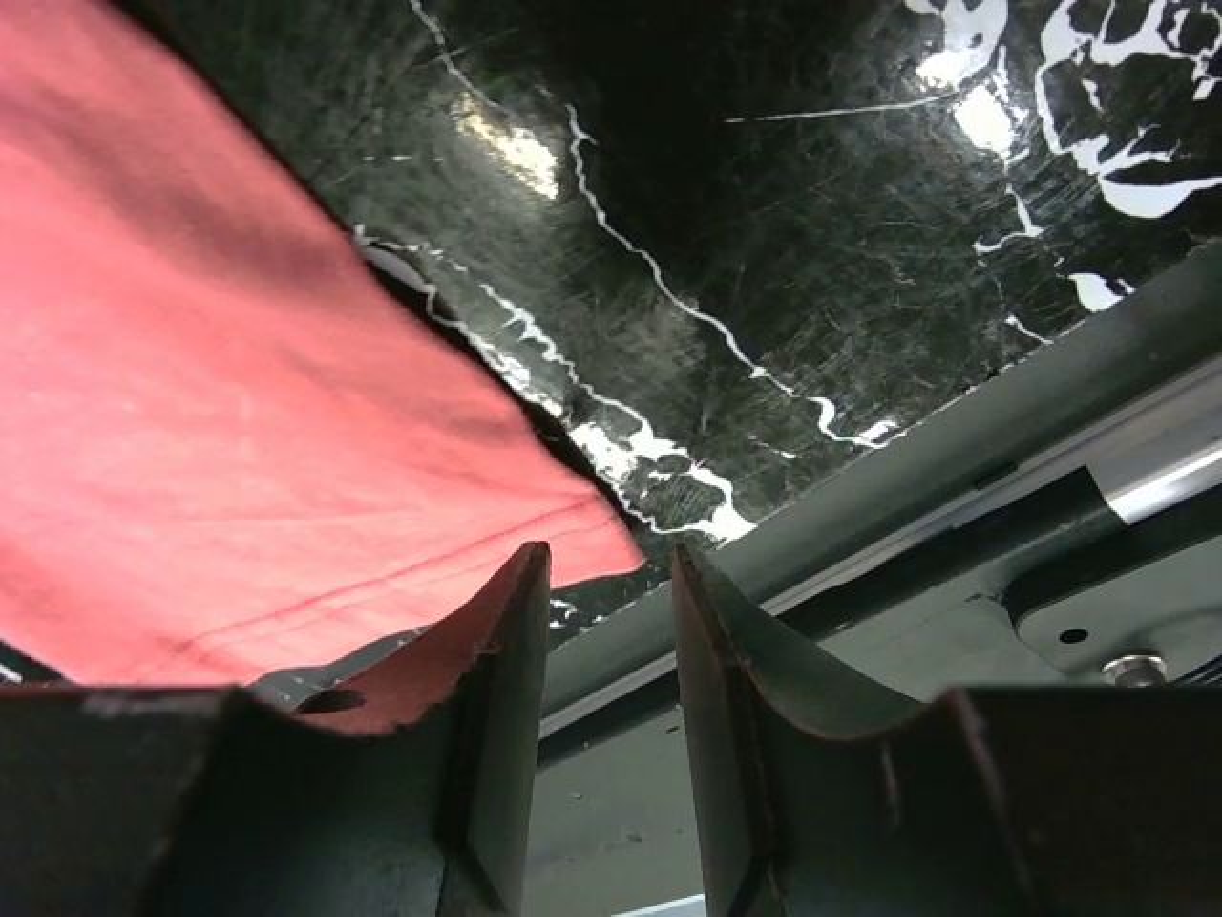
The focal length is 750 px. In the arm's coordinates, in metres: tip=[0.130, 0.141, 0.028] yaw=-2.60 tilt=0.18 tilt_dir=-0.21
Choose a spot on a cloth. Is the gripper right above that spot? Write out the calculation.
Cloth: pixel (260, 478)
Where the gripper would land: (624, 482)
Error right in the picture ~ -0.086 m
Error up in the picture ~ -0.005 m
Picture right, in the arm's axes = (cos(yaw), sin(yaw)) = (cos(-2.60), sin(-2.60)) = (-0.857, -0.516)
Picture up, in the arm's axes = (-sin(yaw), cos(yaw)) = (0.516, -0.857)
Move = error right * picture right + error up * picture up = -0.086 * (-0.857, -0.516) + (-0.005) * (0.516, -0.857) = (0.071, 0.049) m
Goal = tip + move = (0.130, 0.141) + (0.071, 0.049) = (0.201, 0.190) m
Length of the move = sqrt(0.071**2 + 0.049**2) = 0.086 m
Lined up (within 0.02 m)? 0.086 >= 0.02, so no
